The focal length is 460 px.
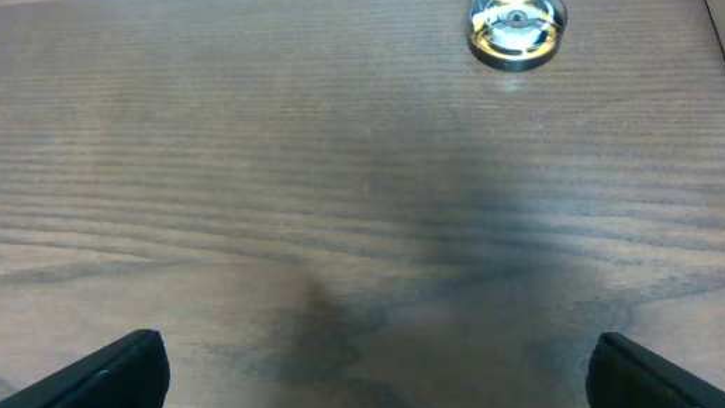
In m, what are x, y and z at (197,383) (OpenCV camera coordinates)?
(-0.063, 0.069, 0.177)

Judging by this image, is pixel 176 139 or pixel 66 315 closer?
pixel 66 315

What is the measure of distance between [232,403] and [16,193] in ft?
0.53

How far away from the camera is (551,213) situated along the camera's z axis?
18.4 cm

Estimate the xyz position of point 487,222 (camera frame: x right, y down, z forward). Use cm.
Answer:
(5.1, 0.8, 18.6)

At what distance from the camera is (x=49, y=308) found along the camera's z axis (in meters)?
0.20

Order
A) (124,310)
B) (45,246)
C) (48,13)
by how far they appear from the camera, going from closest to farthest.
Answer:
(124,310) < (45,246) < (48,13)

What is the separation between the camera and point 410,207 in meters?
0.20

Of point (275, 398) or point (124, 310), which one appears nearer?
point (275, 398)

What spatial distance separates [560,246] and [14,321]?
0.764 feet

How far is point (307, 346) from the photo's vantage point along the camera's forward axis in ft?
0.58

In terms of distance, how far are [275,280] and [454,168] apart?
9.0 cm

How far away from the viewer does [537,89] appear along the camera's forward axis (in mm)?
212

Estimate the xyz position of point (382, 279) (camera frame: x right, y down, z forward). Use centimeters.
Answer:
(0.8, 3.0, 18.3)

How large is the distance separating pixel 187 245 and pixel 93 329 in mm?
50

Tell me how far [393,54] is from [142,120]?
0.14m

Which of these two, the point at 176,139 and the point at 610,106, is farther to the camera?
the point at 176,139

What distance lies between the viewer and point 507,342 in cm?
16.6

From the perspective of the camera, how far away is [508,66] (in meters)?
0.22

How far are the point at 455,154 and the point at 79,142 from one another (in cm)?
19.4

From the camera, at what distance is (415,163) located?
204 mm

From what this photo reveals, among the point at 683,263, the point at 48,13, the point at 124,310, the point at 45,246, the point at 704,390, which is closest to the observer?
the point at 704,390

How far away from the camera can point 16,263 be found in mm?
215
